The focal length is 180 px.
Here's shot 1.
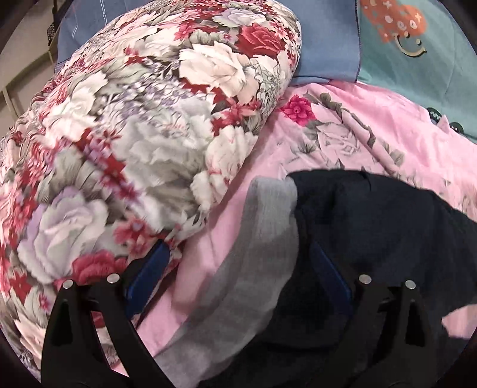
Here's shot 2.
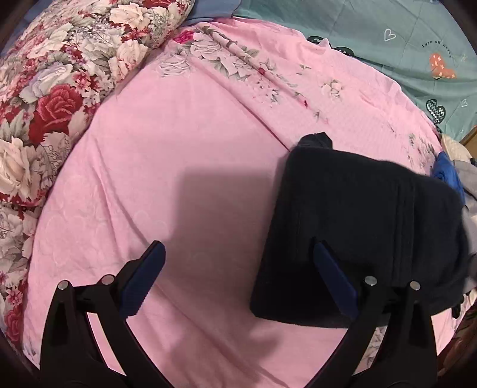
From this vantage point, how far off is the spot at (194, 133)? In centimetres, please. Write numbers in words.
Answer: Twenty centimetres.
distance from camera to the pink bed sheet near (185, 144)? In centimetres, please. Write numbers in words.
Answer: Nineteen centimetres.
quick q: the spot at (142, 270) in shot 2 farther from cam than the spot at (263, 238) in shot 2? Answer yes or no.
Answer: No.
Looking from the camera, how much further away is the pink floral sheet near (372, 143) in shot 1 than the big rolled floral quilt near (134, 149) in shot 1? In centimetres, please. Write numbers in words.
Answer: Eight centimetres.
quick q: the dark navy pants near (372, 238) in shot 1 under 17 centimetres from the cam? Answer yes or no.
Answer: Yes.
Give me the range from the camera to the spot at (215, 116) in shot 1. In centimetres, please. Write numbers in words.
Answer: Thirteen centimetres.
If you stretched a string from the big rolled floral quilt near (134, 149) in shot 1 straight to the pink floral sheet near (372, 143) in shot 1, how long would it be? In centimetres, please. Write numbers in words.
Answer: Twenty-five centimetres.
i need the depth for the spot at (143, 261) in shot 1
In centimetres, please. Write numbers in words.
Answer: Eight centimetres.
